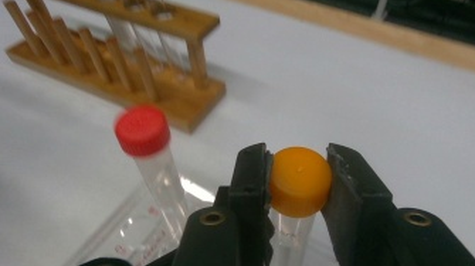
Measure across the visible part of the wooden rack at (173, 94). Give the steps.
Actual size ≈ 22.6 cm
Edge pixels: (28, 3), (223, 82)
Size in pixels = √((223 − 28)² + (82 − 3)²) = 210 px
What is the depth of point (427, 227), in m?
0.07
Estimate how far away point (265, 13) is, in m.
0.43
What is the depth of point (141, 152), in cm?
12.4
